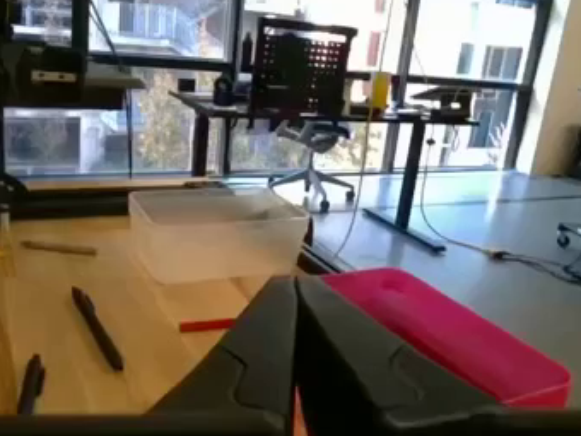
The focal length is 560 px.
Please tell me the depth of pixel column 357, row 245 as seen from the camera. Answer in millimeters. Tell me briefly.
It's about 3195 mm away.
I'd like to know which is nearer the camera: pixel column 86, row 185 or pixel column 129, row 395. Tell me briefly.
Going with pixel column 129, row 395.
For pixel column 204, row 9 and pixel column 12, row 390, how much farther from the camera is the first? Answer in millimeters. Tell me briefly.
Something like 3098 mm.
Who is nearer to the camera, pixel column 67, row 412 or pixel column 122, row 209? Tell me briefly.
Pixel column 67, row 412, by the look of it.
Please determine how far apart pixel column 129, row 395 and pixel column 86, row 185 are. Answer in millimeters. Tell me briefly.
They're about 496 mm apart.
